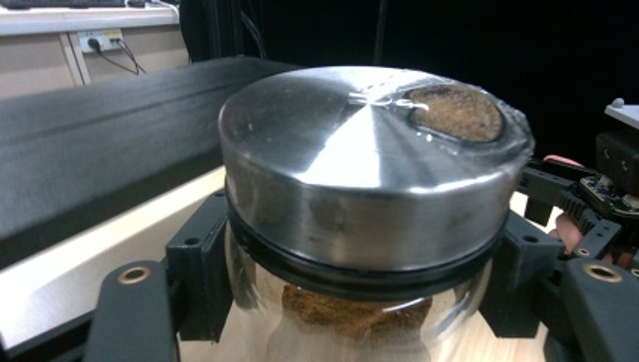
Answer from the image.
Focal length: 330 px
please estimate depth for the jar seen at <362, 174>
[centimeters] Approximately 5.4 cm
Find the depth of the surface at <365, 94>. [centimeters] Approximately 8.0 cm
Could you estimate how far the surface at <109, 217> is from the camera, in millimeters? Approximately 196 mm
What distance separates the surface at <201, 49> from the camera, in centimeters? Approximately 165.3 cm
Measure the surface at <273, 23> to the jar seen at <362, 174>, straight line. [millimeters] Approximately 1500 mm
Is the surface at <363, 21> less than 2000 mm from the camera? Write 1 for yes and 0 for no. 1
